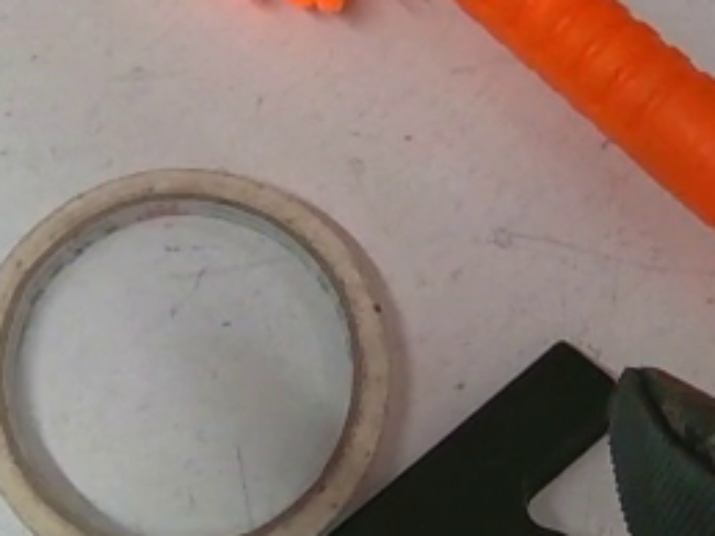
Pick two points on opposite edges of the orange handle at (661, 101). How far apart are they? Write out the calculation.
True size: about 2.2 cm
Opposite edges: (624, 147), (692, 64)
Size in pixels = sqrt((692 - 624)^2 + (147 - 64)^2) = 107 px
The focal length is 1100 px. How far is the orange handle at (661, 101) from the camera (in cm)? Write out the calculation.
Depth = focal length * true size / size in pixels = 1100 * 2.2 / 107 = 22.6 cm
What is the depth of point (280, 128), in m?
0.266
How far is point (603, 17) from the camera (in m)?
0.240
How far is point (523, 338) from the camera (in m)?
0.248
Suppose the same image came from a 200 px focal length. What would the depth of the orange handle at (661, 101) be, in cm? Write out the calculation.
Depth = focal length * true size / size in pixels = 200 * 2.2 / 107 = 4.1 cm
